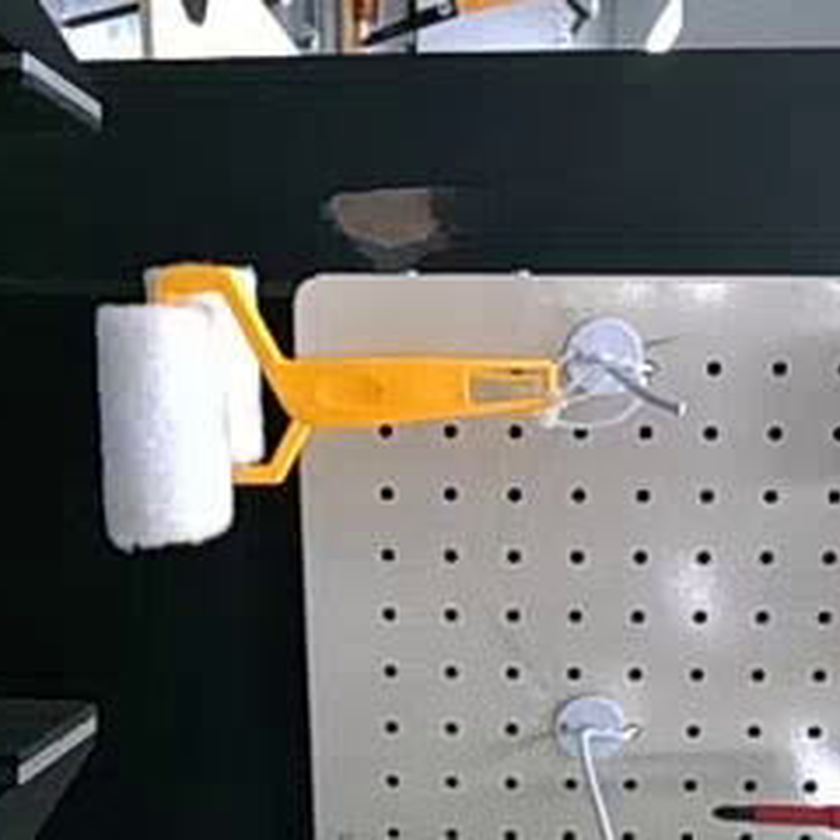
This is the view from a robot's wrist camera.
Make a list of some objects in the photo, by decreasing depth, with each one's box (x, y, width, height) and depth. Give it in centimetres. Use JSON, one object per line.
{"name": "white hook", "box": [556, 696, 84, 144], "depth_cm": 35.7}
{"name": "white hook", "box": [542, 318, 144, 112], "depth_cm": 33.0}

